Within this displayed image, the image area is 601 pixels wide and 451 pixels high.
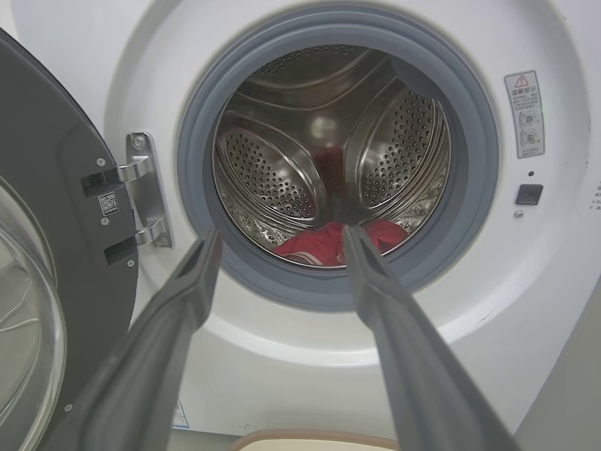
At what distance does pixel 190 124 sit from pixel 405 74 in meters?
0.237

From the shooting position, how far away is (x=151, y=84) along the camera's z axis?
30.0cm

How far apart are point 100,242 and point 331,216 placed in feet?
1.824

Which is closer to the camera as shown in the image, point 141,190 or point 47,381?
point 47,381

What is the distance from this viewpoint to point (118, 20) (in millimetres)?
260

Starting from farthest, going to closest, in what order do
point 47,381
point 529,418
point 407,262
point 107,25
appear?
point 529,418, point 407,262, point 107,25, point 47,381

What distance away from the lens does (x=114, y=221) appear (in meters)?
0.299

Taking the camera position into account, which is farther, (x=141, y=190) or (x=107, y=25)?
(x=141, y=190)

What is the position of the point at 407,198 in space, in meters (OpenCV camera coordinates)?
(0.252, -0.063, 0.735)

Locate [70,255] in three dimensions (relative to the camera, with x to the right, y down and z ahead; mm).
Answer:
(-208, 27, 267)

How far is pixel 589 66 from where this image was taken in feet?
0.819

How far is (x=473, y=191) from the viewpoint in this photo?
32.6 centimetres

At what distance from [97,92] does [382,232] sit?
0.440 m

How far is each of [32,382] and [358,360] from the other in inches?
14.25

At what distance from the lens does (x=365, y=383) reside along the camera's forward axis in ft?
1.466

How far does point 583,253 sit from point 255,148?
0.600 metres

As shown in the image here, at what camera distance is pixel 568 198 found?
30.9cm

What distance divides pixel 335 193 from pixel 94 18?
57.6 centimetres

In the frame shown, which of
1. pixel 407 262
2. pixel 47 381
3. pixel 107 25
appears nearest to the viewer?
pixel 47 381

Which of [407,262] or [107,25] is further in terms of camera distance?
[407,262]

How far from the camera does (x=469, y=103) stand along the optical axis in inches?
11.23

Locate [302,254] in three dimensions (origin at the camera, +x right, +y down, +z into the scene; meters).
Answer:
(0.003, 0.053, 0.567)

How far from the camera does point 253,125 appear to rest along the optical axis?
2.254 feet
